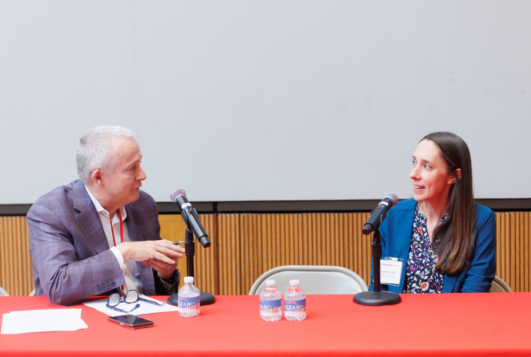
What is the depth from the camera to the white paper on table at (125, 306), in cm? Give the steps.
Edge pixels: (83, 303), (177, 310)
True size across the line of sight ≈ 29.8 cm
Size in the image = √((177 - 83)² + (310 - 303)²) = 94 px
Focal length ≈ 1310 px
Depth = focal length · true size / size in the image = 1310 · 29.8 / 94 = 415.3 cm
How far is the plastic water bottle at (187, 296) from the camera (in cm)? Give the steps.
Edge pixels: (188, 276), (188, 317)
True size across the line of sight ≈ 12.4 cm
Size in the image = 317 - 276 = 41 px
Depth = focal length · true size / size in the image = 1310 · 12.4 / 41 = 396.2 cm
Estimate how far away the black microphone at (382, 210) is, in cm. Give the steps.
Edge pixels: (394, 193), (365, 234)
True size across the line of sight ≈ 15.7 cm
Size in the image = √((394 - 365)² + (234 - 193)²) = 50 px
Depth = focal length · true size / size in the image = 1310 · 15.7 / 50 = 411.3 cm
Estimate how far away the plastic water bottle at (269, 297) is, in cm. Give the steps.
Edge pixels: (271, 279), (270, 321)
True size across the line of sight ≈ 12.5 cm
Size in the image = √((271 - 270)² + (321 - 279)²) = 42 px
Depth = focal length · true size / size in the image = 1310 · 12.5 / 42 = 389.9 cm
